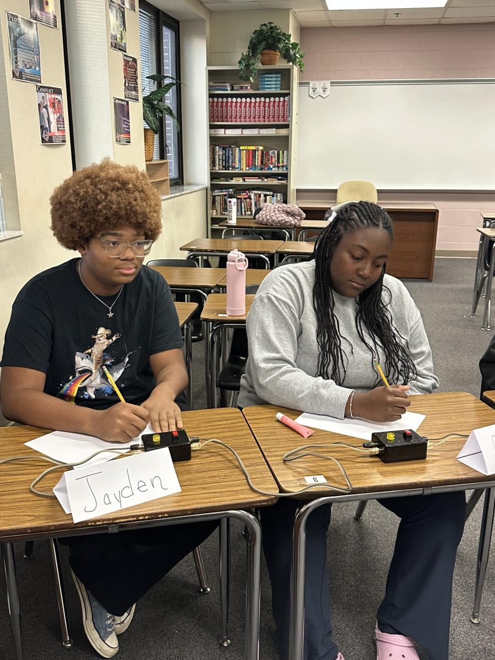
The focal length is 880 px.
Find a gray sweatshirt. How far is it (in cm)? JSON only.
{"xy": [300, 346], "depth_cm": 241.5}
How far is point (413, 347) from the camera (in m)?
2.493
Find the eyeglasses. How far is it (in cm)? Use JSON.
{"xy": [123, 245], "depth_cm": 227.1}
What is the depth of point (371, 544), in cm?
278.2
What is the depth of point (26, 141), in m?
3.632
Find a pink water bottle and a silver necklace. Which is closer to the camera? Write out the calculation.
Pink water bottle: pixel (236, 283), depth ≈ 324.6 cm
Silver necklace: pixel (95, 296), depth ≈ 232.5 cm
Comparison: 232.5 < 324.6
Closer: silver necklace
